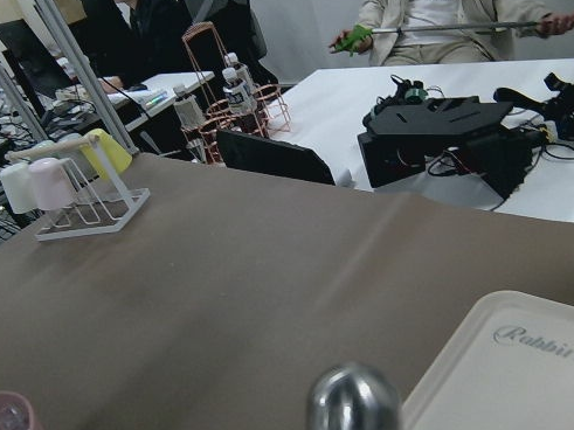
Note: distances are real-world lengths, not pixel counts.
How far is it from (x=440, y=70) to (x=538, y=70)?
261 millimetres

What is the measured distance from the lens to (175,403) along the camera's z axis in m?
0.63

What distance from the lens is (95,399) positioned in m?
0.69

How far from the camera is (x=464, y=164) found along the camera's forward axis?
0.95m

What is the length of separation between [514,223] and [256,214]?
0.42 m

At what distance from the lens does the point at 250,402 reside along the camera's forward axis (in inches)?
23.27

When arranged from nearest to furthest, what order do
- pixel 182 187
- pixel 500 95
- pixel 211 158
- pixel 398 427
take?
1. pixel 398 427
2. pixel 500 95
3. pixel 182 187
4. pixel 211 158

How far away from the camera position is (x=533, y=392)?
48.0cm

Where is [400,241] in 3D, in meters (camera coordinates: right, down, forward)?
(0.153, 0.036, 0.725)

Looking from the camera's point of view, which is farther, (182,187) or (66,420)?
(182,187)

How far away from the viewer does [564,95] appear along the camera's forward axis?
94.0 centimetres

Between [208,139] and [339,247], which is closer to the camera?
[339,247]

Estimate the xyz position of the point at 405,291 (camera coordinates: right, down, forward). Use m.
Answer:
(0.142, 0.092, 0.645)

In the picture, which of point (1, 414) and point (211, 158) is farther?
point (211, 158)

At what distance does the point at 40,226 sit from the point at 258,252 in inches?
25.50

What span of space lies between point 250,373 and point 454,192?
0.52 m

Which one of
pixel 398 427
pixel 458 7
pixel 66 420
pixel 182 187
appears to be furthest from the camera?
pixel 458 7

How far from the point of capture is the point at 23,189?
1.08 meters

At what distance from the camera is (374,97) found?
1408mm

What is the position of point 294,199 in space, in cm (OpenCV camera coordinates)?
(1.2, -2.7, 92.3)

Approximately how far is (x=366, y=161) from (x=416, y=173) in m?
0.11

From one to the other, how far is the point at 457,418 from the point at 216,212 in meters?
0.60

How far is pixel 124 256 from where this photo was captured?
97.0 centimetres
